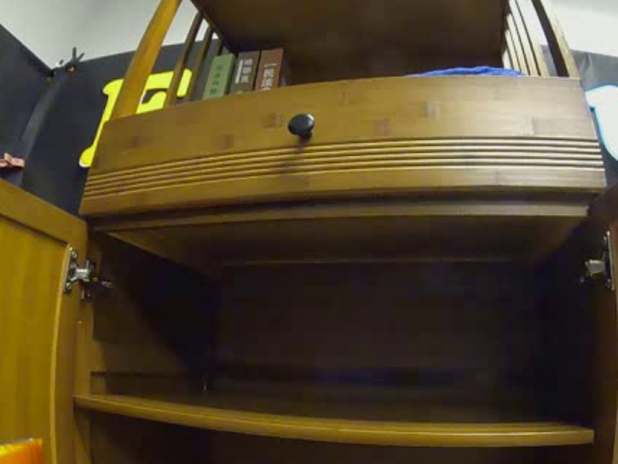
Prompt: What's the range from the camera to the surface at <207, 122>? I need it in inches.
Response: Around 20 inches.

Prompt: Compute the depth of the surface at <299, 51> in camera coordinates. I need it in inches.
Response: Around 37 inches.

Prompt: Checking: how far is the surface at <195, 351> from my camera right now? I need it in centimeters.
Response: Around 72 centimeters.

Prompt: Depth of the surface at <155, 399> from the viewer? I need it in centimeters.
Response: Around 50 centimeters.

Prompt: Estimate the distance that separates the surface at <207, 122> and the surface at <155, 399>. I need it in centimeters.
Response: Around 37 centimeters.

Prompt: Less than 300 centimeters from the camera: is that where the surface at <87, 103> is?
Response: Yes.

